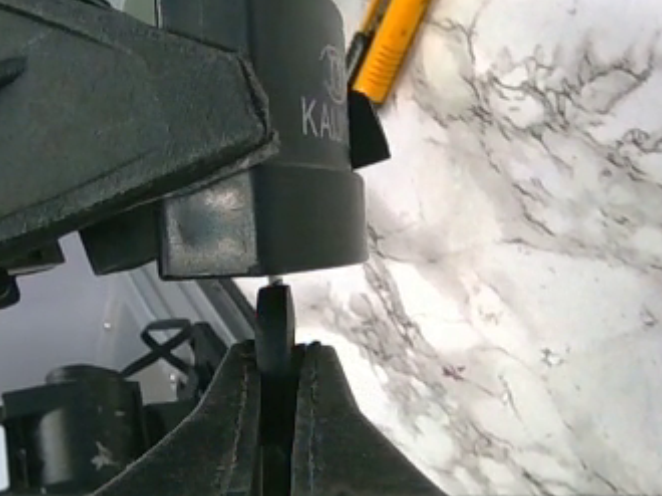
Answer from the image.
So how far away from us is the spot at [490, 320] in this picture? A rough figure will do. 332 mm.
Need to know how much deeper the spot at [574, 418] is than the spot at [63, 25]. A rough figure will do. 184 mm.
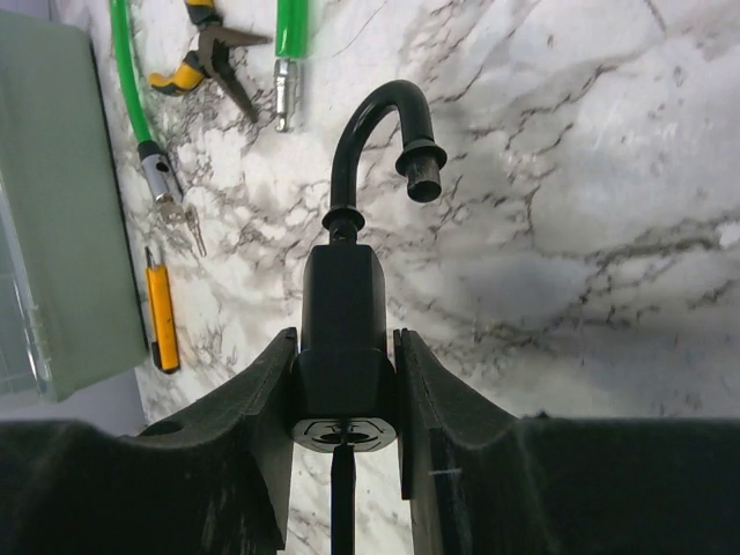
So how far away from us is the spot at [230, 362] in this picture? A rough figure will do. 369 mm.
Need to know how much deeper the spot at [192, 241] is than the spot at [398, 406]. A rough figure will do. 263 mm.
